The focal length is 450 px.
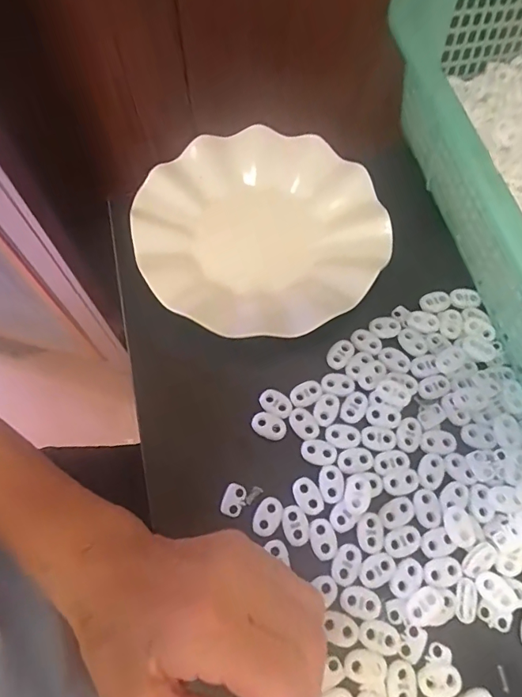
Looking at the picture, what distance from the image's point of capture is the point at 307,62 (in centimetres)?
44.1

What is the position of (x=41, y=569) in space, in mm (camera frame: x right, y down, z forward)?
(-105, 105, 215)

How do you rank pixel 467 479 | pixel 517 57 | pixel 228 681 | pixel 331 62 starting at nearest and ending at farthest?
pixel 228 681 → pixel 467 479 → pixel 517 57 → pixel 331 62

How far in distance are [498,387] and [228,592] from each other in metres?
0.219

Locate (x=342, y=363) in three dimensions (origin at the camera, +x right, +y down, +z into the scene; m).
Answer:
(0.057, 0.011, 0.312)

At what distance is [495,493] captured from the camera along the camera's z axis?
27.0 centimetres

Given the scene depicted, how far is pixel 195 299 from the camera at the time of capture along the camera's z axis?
317 millimetres

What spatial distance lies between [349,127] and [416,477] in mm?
397

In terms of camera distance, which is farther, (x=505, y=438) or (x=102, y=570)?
(x=505, y=438)

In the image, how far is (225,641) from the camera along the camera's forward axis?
0.178 metres

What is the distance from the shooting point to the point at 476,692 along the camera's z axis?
0.776 feet

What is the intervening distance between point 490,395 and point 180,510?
224mm

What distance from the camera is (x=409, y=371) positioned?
1.016 feet

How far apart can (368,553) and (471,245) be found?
0.219 m

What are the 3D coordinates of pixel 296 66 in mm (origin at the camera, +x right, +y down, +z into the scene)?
(35, -277, 443)

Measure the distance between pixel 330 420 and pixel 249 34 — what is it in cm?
35.9

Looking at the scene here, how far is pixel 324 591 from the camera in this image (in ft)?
0.840

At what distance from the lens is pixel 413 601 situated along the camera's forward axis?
0.823 ft

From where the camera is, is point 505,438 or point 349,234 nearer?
point 505,438

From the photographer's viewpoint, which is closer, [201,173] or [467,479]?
[467,479]

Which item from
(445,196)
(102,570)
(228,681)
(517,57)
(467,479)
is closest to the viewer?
(228,681)

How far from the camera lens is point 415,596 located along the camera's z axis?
25.2 cm

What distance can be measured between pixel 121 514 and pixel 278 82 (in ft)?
1.398
